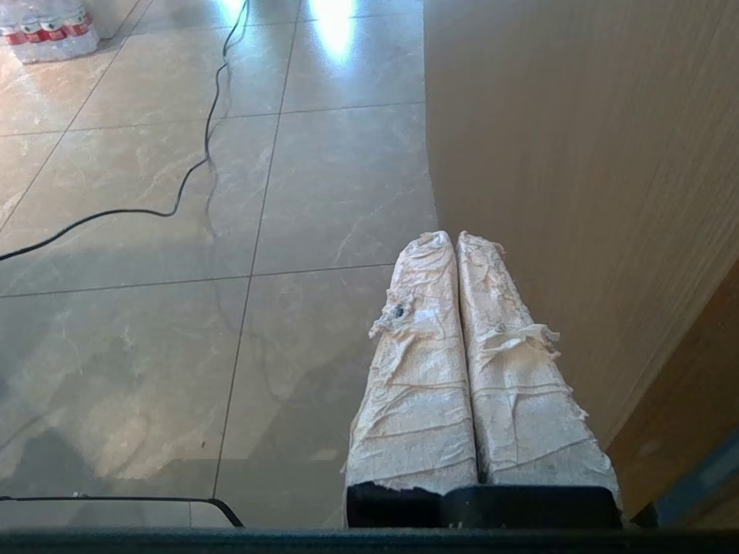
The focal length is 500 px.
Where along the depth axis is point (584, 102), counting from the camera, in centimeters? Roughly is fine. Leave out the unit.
23
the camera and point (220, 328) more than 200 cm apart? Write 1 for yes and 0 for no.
0
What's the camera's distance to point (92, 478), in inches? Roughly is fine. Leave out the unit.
31
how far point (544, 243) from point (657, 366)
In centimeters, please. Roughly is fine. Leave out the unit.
14
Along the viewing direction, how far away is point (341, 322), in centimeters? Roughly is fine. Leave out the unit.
94
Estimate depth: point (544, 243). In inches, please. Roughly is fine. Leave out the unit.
12
